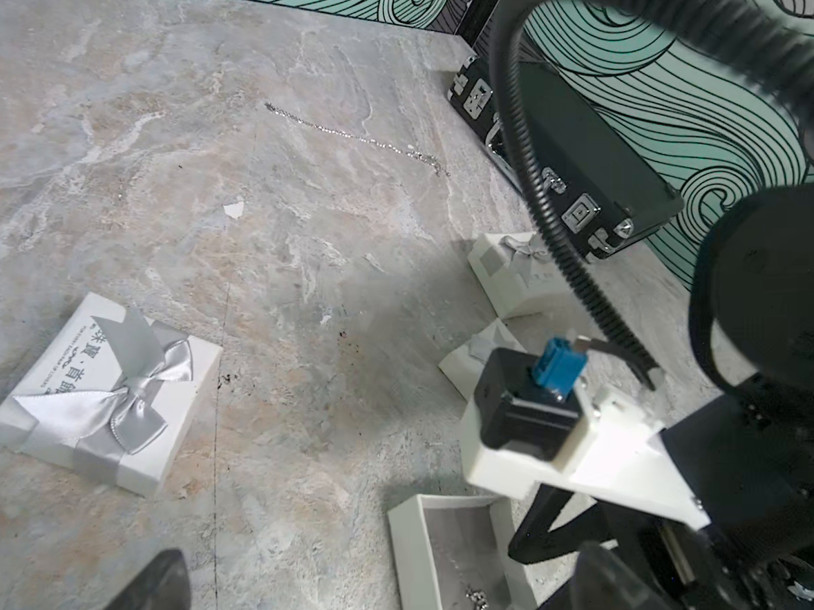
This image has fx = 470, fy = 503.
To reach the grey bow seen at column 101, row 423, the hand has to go left.
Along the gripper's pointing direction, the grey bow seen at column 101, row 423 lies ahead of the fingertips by 0.102 meters.
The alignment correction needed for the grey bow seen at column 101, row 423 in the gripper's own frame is 0.127 meters left and 0.055 meters down.
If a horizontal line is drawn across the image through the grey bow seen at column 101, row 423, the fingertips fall below it.
